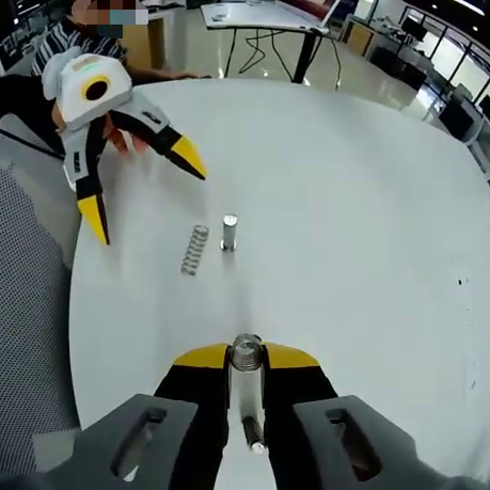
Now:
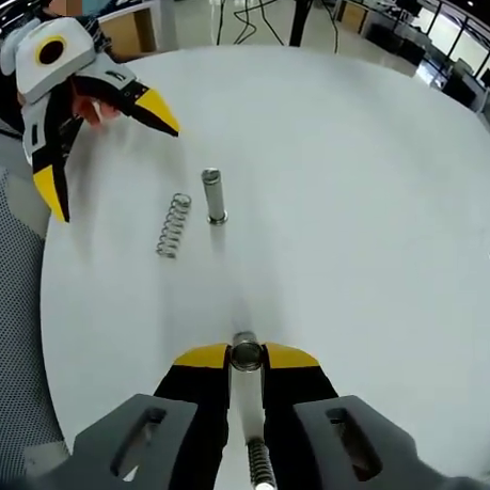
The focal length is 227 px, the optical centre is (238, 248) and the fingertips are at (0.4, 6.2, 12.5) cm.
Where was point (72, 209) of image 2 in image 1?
[110, 233]
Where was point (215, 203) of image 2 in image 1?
[229, 235]
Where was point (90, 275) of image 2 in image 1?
[119, 288]
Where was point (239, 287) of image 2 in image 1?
[246, 301]
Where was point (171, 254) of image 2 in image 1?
[192, 273]
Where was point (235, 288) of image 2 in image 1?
[243, 301]
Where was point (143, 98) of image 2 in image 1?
[177, 145]
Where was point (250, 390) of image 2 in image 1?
[249, 389]
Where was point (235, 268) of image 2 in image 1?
[241, 286]
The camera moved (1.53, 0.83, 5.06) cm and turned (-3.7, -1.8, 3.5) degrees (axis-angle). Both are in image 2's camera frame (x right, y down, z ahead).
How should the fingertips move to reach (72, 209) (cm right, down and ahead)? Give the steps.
Match in image 1: (110, 233)
Lens distortion: too large to triangulate
Depth ≈ 18.6 cm
Right of the camera ≈ -17.2 cm
Down from the camera ≈ -4.0 cm
From the fingertips = (right, down, depth) − fingertips = (-17.2, -4.0, 18.6) − (0.4, 6.2, 12.5) = (-17.6, -10.2, 6.1) cm
If I closed now, would that point be between the fingertips? no
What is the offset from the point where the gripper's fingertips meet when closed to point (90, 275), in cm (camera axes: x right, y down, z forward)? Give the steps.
Match in image 1: (119, 288)
Lens distortion: too large to triangulate
Depth ≈ 16.4 cm
Right of the camera ≈ -12.7 cm
Down from the camera ≈ 2.4 cm
From the fingertips = (right, down, depth) − fingertips = (-12.7, 2.4, 16.4) − (0.4, 6.2, 12.5) = (-13.1, -3.8, 3.9) cm
If I closed now, would that point be between the fingertips? no
